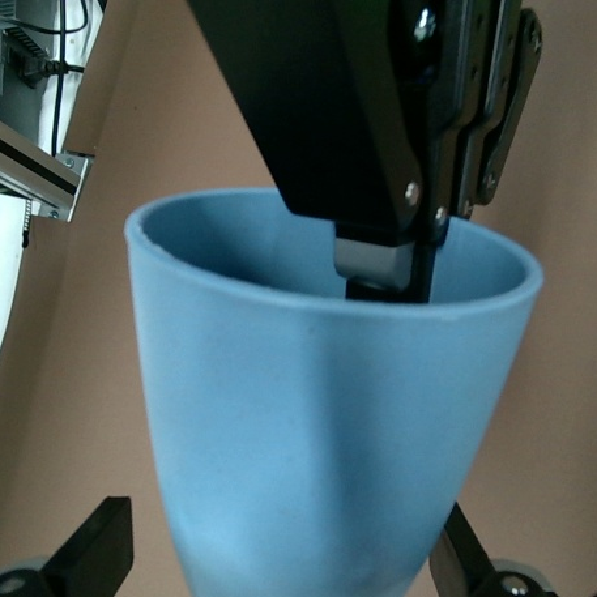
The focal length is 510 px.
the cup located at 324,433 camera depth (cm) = 10.1
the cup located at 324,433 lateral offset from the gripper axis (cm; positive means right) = 1.2
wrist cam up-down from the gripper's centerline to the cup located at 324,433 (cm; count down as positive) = -4.5
